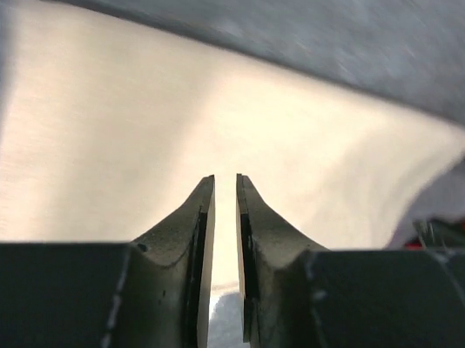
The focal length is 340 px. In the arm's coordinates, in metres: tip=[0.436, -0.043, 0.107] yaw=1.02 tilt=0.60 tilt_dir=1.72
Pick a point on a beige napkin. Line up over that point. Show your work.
Beige napkin: pixel (122, 110)
Going straight down, the gripper lands at: (155, 103)
Error right in the image ~ -0.023 m
Error up in the image ~ -0.001 m
Image right, in the arm's axes = (cos(yaw), sin(yaw)) = (cos(1.02), sin(1.02)) = (0.523, 0.852)
Image up, in the arm's axes = (-sin(yaw), cos(yaw)) = (-0.852, 0.523)
Move = error right * image right + error up * image up = -0.023 * (0.523, 0.852) + (-0.001) * (-0.852, 0.523) = (-0.011, -0.020) m
Goal = tip + move = (0.436, -0.043) + (-0.011, -0.020) = (0.425, -0.063) m
Distance to move = sqrt((-0.011)**2 + (-0.020)**2) = 0.023 m
Lined up before the move (within 0.02 m)? 0.023 >= 0.02, so no
